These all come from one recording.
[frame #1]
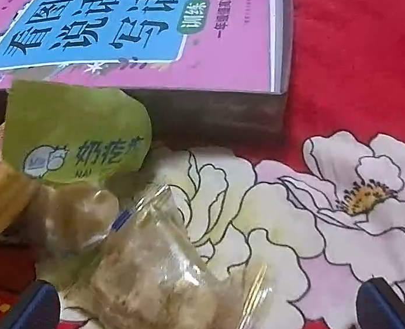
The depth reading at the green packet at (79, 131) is 13 cm.
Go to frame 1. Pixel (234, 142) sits 18 cm from the camera.
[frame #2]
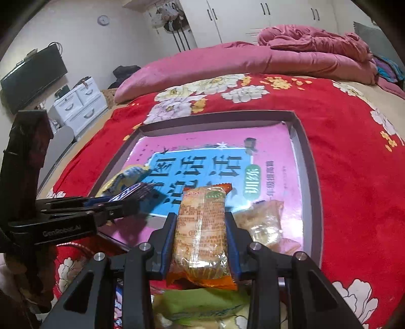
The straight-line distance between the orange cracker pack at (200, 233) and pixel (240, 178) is 10 cm.
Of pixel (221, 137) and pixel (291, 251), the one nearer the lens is pixel (291, 251).
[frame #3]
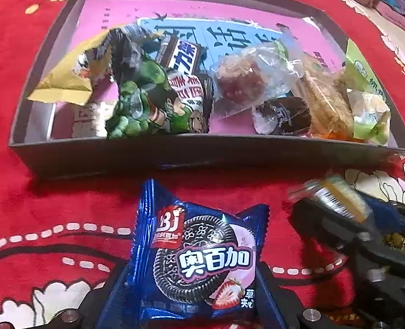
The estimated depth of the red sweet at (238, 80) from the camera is 14 cm.
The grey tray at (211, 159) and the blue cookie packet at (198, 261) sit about 6 cm from each other.
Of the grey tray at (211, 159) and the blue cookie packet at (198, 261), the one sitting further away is the grey tray.
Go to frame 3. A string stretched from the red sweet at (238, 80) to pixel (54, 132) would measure 11 cm.
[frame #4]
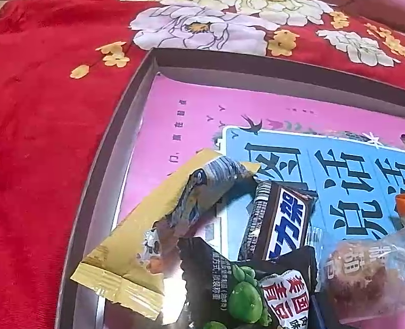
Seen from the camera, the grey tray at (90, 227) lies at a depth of 14 cm.
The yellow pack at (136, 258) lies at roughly 11 cm from the camera.
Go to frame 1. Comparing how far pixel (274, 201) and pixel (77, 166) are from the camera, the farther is pixel (274, 201).
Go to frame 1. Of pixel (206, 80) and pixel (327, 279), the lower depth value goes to pixel (327, 279).
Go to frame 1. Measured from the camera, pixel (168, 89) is 16 cm away.
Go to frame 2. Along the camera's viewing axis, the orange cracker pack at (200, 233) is 10 cm out.
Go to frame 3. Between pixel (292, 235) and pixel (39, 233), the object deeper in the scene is pixel (292, 235).
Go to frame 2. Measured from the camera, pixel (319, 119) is 19 cm away.
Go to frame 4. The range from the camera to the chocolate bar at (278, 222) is 14 cm.
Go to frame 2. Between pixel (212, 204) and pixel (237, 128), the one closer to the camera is pixel (212, 204).
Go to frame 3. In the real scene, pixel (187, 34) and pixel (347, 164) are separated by 17 cm, point to point.
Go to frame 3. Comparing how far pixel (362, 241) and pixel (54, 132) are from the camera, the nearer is pixel (362, 241).
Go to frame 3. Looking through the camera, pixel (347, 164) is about 17 cm away.
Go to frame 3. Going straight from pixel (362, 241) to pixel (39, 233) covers 16 cm.
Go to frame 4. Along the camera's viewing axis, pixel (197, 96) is 24 cm out.
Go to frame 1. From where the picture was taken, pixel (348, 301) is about 13 cm away.
